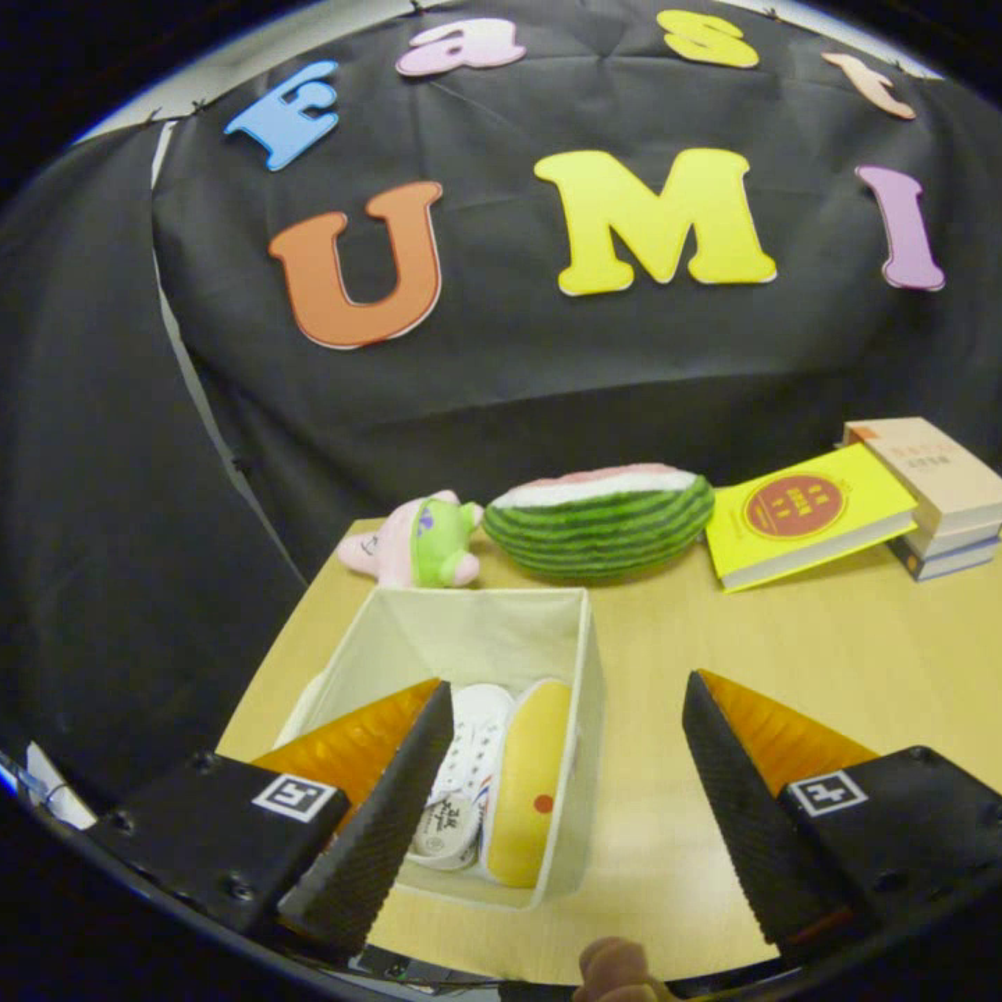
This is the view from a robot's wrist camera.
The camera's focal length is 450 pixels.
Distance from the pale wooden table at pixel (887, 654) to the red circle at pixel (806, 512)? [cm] About 23.7cm
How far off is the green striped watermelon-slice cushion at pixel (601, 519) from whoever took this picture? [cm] About 49.5cm
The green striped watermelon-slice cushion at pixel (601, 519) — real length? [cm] About 27.8cm
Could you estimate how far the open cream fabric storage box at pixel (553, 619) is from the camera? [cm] About 34.1cm
